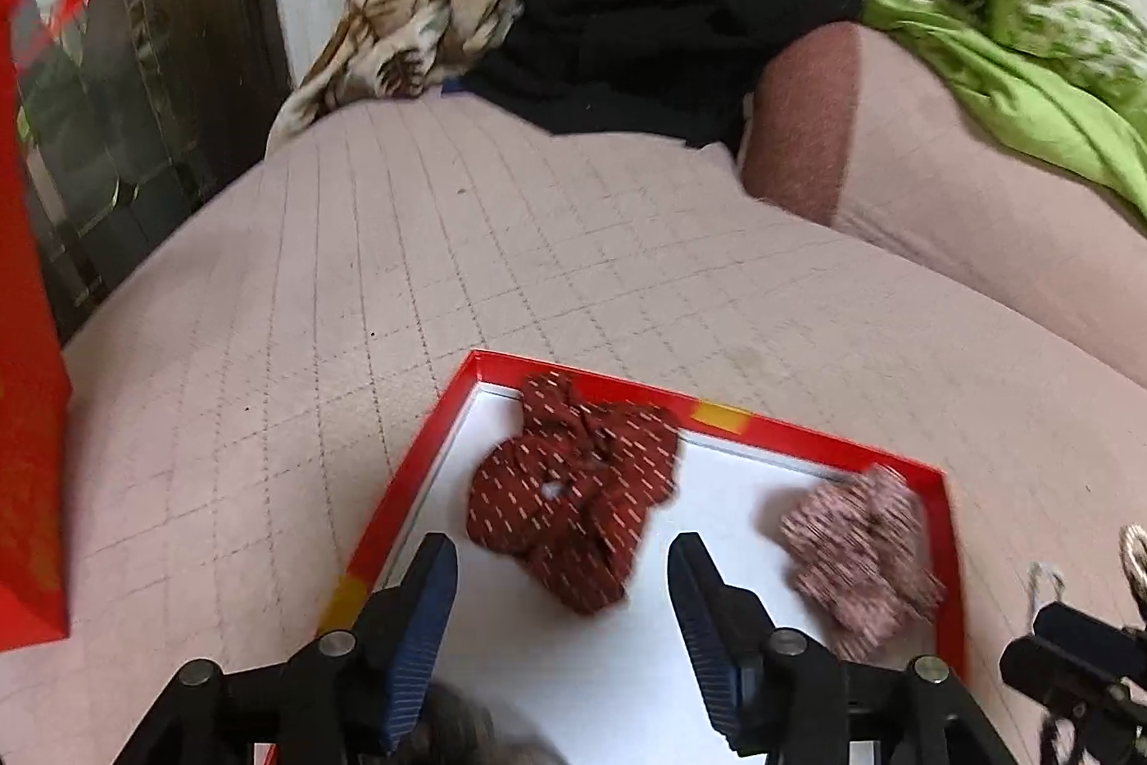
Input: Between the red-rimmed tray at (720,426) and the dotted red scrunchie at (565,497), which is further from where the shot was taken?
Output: red-rimmed tray
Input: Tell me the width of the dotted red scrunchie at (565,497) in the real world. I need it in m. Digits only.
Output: 0.066
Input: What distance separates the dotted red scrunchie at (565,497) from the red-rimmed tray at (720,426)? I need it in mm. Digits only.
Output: 89
